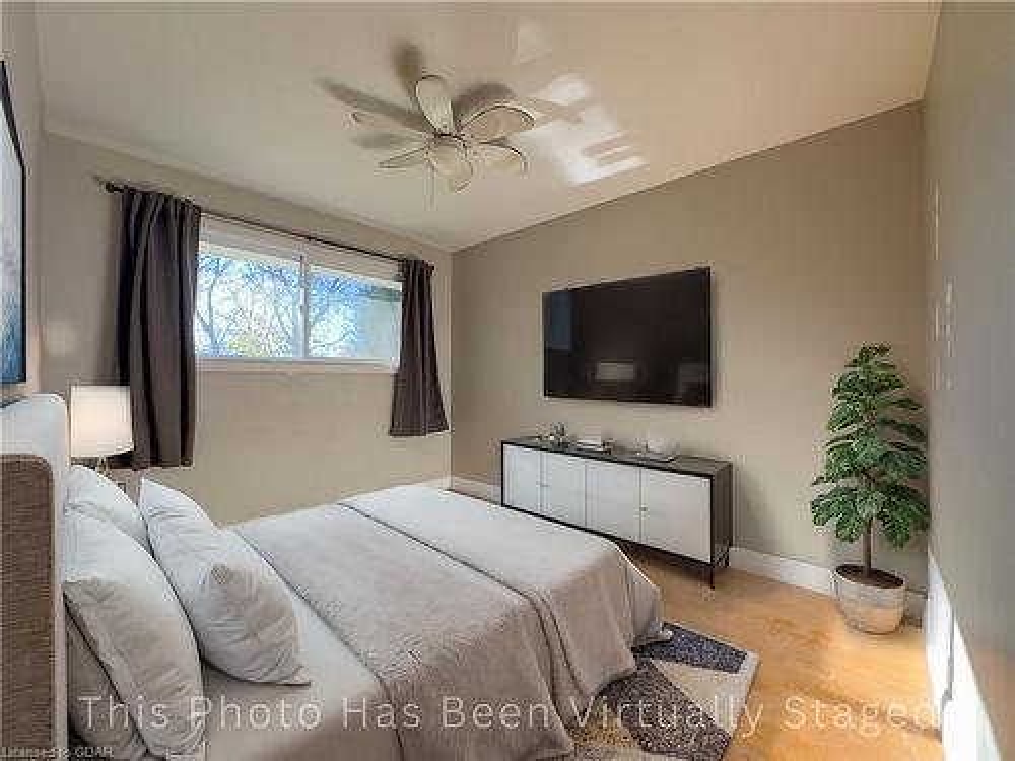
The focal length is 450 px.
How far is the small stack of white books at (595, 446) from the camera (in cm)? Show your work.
Endpoints: (573, 442), (614, 447)
Physical size: about 29.6 cm
Apparent size = sqrt((614 - 573)^2 + (447 - 442)^2) = 41 px
Depth = focal length * physical size / apparent size = 450 * 29.6 / 41 = 324.9 cm
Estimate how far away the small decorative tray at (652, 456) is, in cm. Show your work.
Endpoints: (633, 452), (675, 459)
Physical size: about 27.7 cm
Apparent size = sqrt((675 - 633)^2 + (459 - 452)^2) = 43 px
Depth = focal length * physical size / apparent size = 450 * 27.7 / 43 = 289.9 cm
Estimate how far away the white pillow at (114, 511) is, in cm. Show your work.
Endpoints: (72, 465), (149, 551)
Physical size: about 34.0 cm
Apparent size = sqrt((149 - 72)^2 + (551 - 465)^2) = 115 px
Depth = focal length * physical size / apparent size = 450 * 34.0 / 115 = 133.0 cm
